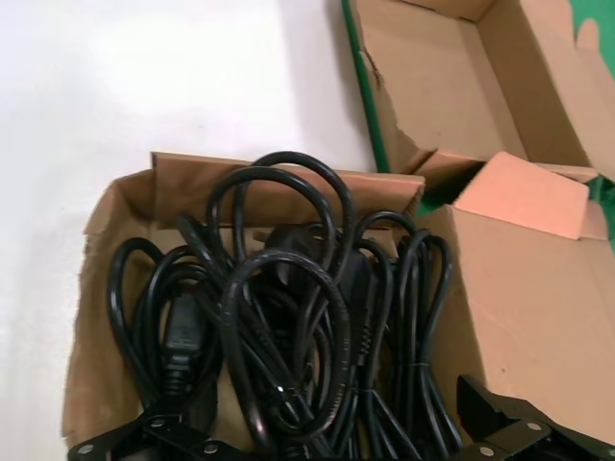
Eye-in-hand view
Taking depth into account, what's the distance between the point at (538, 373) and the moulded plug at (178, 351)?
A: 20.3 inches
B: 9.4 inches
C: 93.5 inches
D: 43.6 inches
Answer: B
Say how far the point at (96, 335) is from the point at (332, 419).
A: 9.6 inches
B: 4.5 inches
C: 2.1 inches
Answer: B
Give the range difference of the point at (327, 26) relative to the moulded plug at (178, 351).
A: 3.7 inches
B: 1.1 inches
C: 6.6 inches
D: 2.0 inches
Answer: C
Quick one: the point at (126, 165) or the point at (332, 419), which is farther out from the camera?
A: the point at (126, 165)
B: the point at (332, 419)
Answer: A
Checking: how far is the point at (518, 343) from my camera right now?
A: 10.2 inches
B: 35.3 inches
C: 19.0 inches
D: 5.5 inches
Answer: A
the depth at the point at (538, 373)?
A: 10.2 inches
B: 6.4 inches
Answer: A
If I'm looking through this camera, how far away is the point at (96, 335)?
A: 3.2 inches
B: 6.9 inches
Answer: B
